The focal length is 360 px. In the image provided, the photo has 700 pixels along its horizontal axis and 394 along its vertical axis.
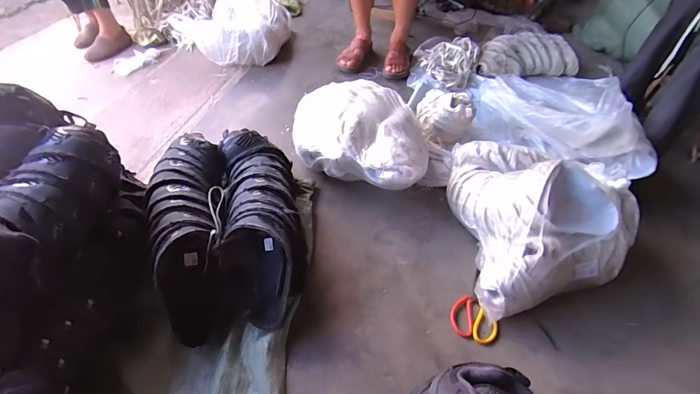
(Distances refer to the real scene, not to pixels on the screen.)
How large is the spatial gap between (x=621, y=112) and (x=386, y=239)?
29.44 inches

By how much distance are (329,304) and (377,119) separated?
0.52 metres

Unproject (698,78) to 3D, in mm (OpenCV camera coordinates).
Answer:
(931, -316, 957)

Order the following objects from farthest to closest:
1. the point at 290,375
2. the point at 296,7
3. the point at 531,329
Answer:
the point at 296,7, the point at 531,329, the point at 290,375

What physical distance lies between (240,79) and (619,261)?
1.43 m

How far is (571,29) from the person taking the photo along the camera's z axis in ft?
6.17

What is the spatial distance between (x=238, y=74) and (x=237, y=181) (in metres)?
0.83

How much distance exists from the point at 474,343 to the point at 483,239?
0.24 meters

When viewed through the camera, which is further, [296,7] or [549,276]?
[296,7]

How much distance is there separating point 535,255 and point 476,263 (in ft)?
0.57

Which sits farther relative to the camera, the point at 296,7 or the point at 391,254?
the point at 296,7

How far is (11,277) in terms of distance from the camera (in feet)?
1.81

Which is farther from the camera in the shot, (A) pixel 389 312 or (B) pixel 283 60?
(B) pixel 283 60

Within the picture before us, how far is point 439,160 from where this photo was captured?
1202 mm

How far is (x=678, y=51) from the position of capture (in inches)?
39.48

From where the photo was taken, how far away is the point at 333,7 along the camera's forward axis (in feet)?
6.62

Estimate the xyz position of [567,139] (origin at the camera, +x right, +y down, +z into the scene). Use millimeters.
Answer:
(671, -178, 1105)

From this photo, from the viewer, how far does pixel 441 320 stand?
2.788 ft

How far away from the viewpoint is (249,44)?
4.815 ft

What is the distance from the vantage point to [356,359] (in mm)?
783

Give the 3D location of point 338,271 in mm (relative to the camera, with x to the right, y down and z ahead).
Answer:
(-31, 193, 929)

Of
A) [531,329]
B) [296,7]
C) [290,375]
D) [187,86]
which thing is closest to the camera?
[290,375]

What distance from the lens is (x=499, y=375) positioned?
354 millimetres
